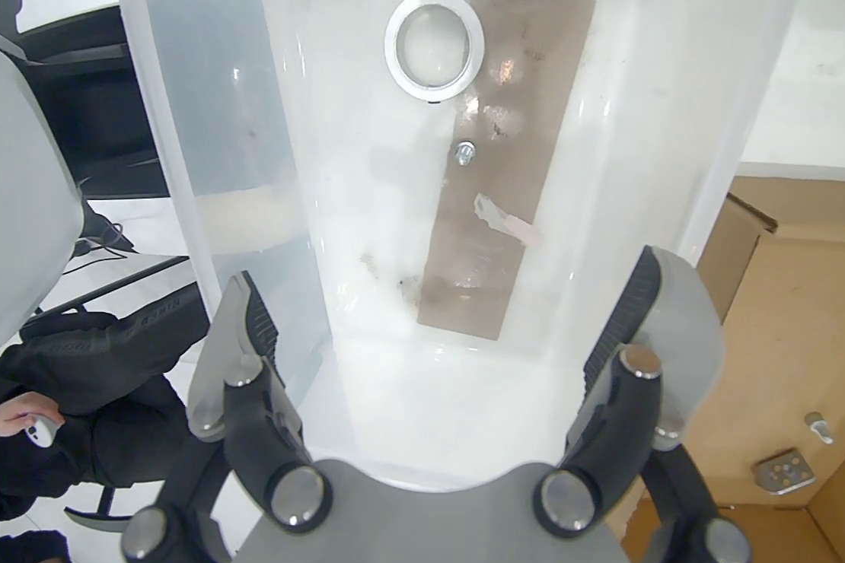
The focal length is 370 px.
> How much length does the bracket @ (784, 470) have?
1.7 inches.
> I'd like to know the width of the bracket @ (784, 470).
1.1 inches.
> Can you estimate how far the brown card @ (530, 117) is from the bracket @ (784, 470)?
13.7 inches.
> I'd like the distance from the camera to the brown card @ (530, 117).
7.9 inches.
